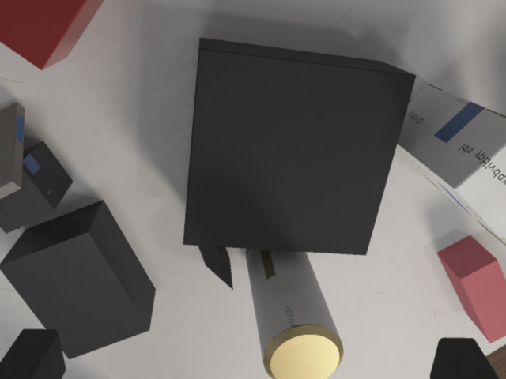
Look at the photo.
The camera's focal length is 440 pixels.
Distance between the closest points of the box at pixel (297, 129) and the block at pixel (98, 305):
6.0 centimetres
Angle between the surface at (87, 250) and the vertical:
90 degrees
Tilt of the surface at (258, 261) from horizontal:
90 degrees
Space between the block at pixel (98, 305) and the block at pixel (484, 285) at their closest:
26.9 centimetres
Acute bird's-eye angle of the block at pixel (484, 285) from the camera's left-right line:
59 degrees
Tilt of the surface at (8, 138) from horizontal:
63 degrees
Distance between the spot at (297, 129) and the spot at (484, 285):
23.9 centimetres
